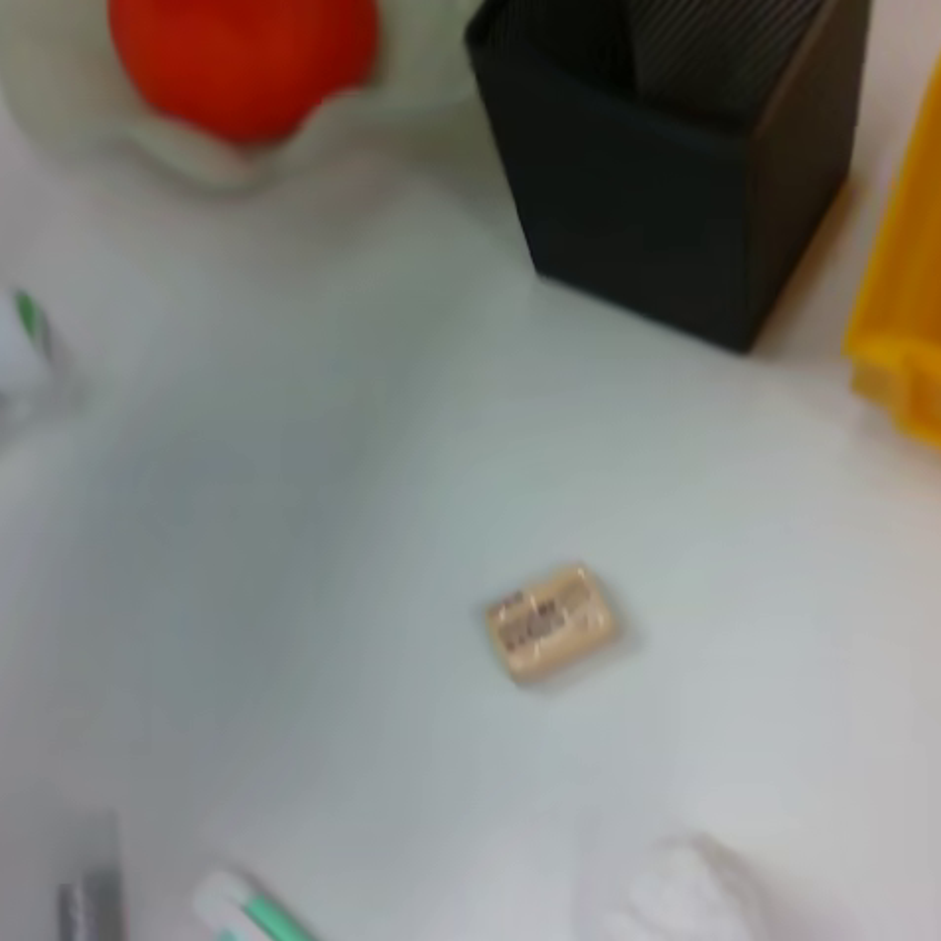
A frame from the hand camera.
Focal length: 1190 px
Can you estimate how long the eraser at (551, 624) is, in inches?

1.3 in

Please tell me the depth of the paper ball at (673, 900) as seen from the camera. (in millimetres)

289 mm

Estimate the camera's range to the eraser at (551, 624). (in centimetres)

31.7 cm

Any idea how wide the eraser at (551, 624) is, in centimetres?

2.4 cm

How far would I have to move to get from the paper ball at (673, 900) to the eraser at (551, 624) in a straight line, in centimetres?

7.4 cm

